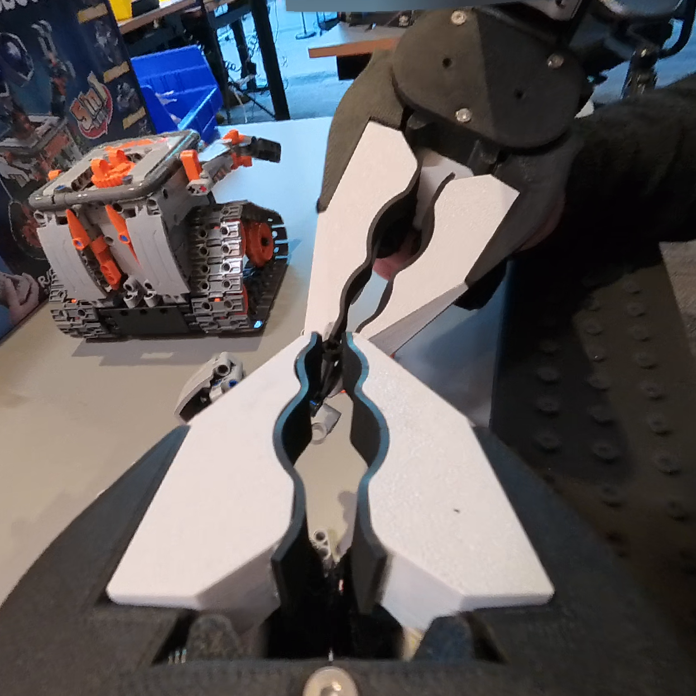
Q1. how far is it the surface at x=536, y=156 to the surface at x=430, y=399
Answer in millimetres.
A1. Around 122 millimetres

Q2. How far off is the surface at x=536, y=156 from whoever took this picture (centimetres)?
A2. Around 17.7 centimetres

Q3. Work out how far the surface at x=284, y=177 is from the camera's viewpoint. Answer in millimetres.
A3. Around 550 millimetres

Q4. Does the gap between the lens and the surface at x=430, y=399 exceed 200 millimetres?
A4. Nope

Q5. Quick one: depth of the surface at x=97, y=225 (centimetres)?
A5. Around 29.6 centimetres

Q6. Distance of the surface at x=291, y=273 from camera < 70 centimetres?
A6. Yep

